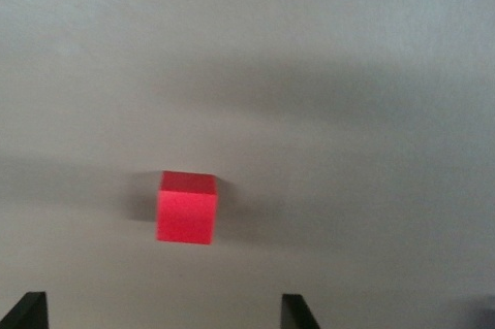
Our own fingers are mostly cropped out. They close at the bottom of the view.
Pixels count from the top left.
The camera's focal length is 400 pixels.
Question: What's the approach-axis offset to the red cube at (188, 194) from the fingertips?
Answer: Still 6.0 centimeters.

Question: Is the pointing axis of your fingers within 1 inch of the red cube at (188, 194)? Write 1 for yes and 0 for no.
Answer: 0

